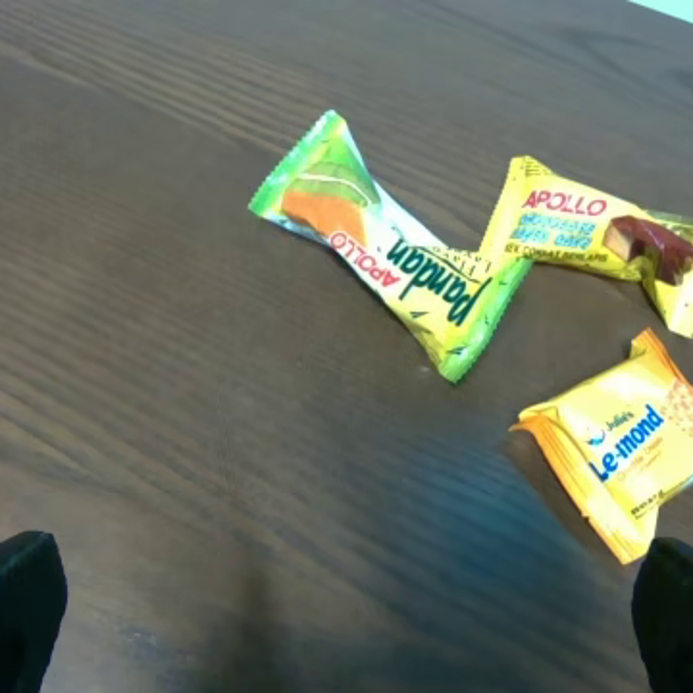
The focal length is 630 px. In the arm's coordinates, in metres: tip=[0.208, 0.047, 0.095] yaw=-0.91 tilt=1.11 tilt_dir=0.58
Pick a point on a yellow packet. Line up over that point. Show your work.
Yellow packet: pixel (634, 436)
Spot straight below the gripper: (280, 684)
Offset right in the picture ≈ 0.116 m
Offset up in the picture ≈ 0.079 m
Picture right, in the arm's axes = (cos(yaw), sin(yaw)) = (cos(-0.91), sin(-0.91)) = (0.614, -0.790)
Picture up, in the arm's axes = (-sin(yaw), cos(yaw)) = (0.790, 0.614)
Move = offset right × picture right + offset up × picture up = 0.116 × (0.614, -0.790) + 0.079 × (0.790, 0.614) = (0.134, -0.043) m
Target = tip + move = (0.208, 0.047) + (0.134, -0.043) = (0.342, 0.004) m
Distance to move = √(0.134² + (-0.043)²) = 0.141 m
Lined up to begin with (within 0.02 m)? 0.141 ≥ 0.02, so no
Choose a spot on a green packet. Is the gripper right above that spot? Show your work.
Green packet: pixel (445, 287)
Spot straight below the gripper: (280, 684)
Offset right in the picture ≈ 0.051 m
Offset up in the picture ≈ 0.134 m
Picture right, in the arm's axes = (cos(yaw), sin(yaw)) = (cos(-0.91), sin(-0.91)) = (0.614, -0.790)
Picture up, in the arm's axes = (-sin(yaw), cos(yaw)) = (0.790, 0.614)
Move = offset right × picture right + offset up × picture up = 0.051 × (0.614, -0.790) + 0.134 × (0.790, 0.614) = (0.137, 0.042) m
Target = tip + move = (0.208, 0.047) + (0.137, 0.042) = (0.345, 0.089) m
Distance to move = √(0.137² + 0.042²) = 0.143 m
Lined up (within 0.02 m)? 0.143 ≥ 0.02, so no
